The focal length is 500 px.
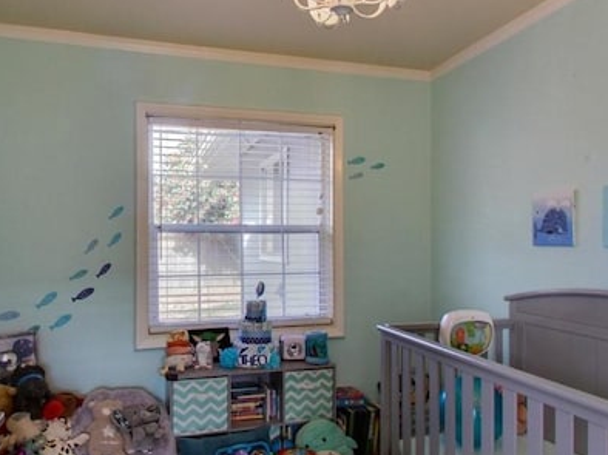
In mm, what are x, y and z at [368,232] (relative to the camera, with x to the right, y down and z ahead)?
(399, 32, 3093)

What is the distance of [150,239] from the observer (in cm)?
274

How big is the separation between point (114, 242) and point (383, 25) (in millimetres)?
1776

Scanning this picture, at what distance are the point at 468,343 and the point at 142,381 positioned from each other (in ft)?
5.64

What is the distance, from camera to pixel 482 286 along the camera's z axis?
8.84 ft

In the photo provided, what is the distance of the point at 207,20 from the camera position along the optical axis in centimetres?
248

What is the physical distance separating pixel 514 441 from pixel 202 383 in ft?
5.16

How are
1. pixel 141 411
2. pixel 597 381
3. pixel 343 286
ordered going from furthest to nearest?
pixel 343 286 > pixel 141 411 > pixel 597 381

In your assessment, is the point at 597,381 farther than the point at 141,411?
No

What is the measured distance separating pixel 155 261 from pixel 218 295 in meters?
0.40

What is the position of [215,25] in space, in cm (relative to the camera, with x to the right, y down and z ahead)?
(-44, -100, 253)

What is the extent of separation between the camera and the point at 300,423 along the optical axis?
264cm

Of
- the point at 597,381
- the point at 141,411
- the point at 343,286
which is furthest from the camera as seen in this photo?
the point at 343,286

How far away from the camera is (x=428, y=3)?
90.0 inches

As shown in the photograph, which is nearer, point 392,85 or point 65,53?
point 65,53

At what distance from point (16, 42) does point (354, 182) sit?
193 cm

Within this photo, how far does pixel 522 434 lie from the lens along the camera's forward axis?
6.91 feet

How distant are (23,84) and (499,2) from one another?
2.33 metres

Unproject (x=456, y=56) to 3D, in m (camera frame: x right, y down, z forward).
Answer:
(0.88, -0.99, 2.91)

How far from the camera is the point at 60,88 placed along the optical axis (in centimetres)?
264

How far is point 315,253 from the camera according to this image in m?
3.05

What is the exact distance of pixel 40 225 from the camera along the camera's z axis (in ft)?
8.55

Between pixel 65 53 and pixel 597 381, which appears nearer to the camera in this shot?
pixel 597 381
